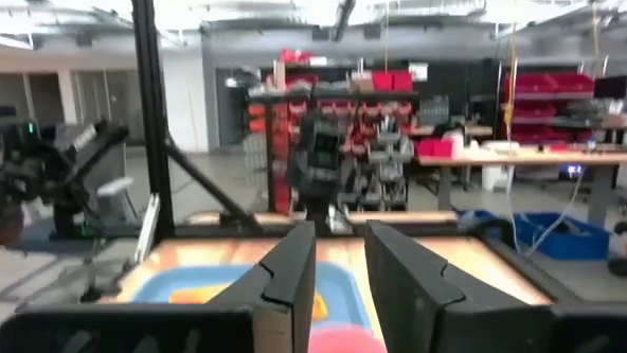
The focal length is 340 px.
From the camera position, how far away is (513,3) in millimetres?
4290

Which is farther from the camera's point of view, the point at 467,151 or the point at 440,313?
the point at 467,151

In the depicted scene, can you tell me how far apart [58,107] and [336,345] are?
18.354 feet

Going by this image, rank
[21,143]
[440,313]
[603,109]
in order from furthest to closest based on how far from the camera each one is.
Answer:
[603,109]
[21,143]
[440,313]

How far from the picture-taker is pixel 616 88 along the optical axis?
358.9 centimetres

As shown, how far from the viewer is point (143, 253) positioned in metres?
0.683

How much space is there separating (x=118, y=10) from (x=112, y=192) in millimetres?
3730

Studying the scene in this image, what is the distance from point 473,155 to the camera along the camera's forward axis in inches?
92.78

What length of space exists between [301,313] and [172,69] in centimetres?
569.6

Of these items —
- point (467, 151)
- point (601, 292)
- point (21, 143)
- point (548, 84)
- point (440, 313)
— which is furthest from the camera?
point (548, 84)

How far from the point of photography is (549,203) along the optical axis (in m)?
3.367

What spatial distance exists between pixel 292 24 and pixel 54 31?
3.275 metres

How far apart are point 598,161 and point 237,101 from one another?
4293 mm

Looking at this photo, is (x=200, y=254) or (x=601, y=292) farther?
(x=601, y=292)

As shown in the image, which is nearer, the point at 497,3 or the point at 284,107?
the point at 284,107

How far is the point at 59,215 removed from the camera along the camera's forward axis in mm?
742

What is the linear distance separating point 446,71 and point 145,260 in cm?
435.4

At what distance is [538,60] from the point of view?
4501 millimetres

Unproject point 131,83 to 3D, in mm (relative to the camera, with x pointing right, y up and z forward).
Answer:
(-2554, 1309, 4718)

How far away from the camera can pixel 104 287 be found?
0.563 metres

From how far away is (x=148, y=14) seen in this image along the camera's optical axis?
68.6cm

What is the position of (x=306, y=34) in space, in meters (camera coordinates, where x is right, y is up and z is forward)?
(-0.102, 2.052, 4.929)

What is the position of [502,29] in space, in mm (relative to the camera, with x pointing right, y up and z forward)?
(2563, 1998, 4654)
